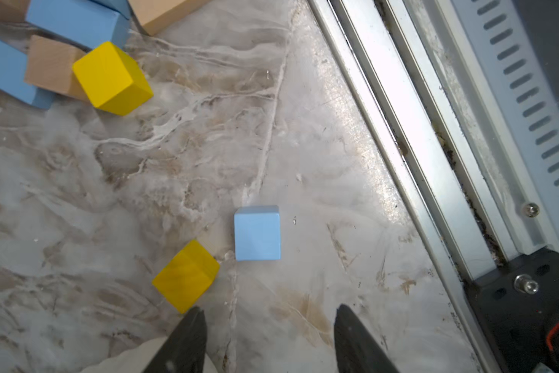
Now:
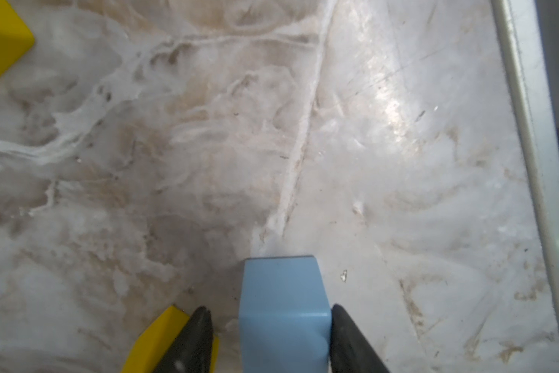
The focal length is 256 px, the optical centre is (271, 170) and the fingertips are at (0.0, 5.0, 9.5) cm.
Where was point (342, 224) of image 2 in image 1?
[291, 187]
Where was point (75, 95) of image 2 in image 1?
[165, 117]
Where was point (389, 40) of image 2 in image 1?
[305, 97]
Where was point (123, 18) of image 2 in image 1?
[192, 87]
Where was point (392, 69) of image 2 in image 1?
[308, 109]
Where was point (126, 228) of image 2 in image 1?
[176, 186]
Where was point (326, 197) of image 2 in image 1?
[281, 171]
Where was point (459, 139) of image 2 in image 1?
[345, 141]
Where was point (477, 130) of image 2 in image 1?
[353, 137]
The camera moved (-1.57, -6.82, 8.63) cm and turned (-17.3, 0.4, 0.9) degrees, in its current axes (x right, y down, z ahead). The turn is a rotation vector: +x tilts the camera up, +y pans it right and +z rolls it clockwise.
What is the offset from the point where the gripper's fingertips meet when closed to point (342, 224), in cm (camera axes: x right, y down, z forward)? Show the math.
Same point in image 1: (291, 187)
Lens distortion: small
With the camera's turn undone = (291, 187) rotated by (17.3, -0.4, -0.9) degrees = (289, 108)
Disparity in y = 108 - 224 = -116 px
Pixels from centre = 108 - 170 = -62 px
Depth = (focal length · move down - pixels from centre · move ahead) / disparity = (256 · (-6.82) - (-62) · 8.63) / (-116) = (-1745.92 - (-535.06)) / (-116) = -1210.86 / (-116) = 10.4 cm
Right of the camera = (x - centre x) · depth / focal length = (342 - 271) · 10.4 / 256 = 2.9 cm
Down from the camera = (y - centre y) · depth / focal length = (224 - 170) · 10.4 / 256 = 2.2 cm
Offset = (right, down, depth) - fingertips = (2.9, 2.2, 10.4) - (0.0, 5.0, 9.5) = (2.9, -2.8, 0.9) cm
Between the fingers? no
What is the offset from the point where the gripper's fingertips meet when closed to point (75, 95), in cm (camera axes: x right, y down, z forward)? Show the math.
Same point in image 1: (165, 117)
Lens distortion: small
With the camera's turn undone = (165, 117) rotated by (17.3, -0.4, -0.9) degrees = (149, 30)
Disparity in x = 149 - 75 = 74 px
Pixels from centre = 149 - 271 = -122 px
Depth = (focal length · move right - pixels from centre · move ahead) / disparity = (256 · (-1.57) - (-122) · 8.63) / 74 = (-401.92 - (-1052.86)) / 74 = 650.94 / 74 = 8.8 cm
Right of the camera ≈ -6.7 cm
Down from the camera ≈ -2.4 cm
Offset = (right, down, depth) - fingertips = (-6.7, -2.4, 8.8) - (0.0, 5.0, 9.5) = (-6.7, -7.4, -0.7) cm
Between the fingers? no
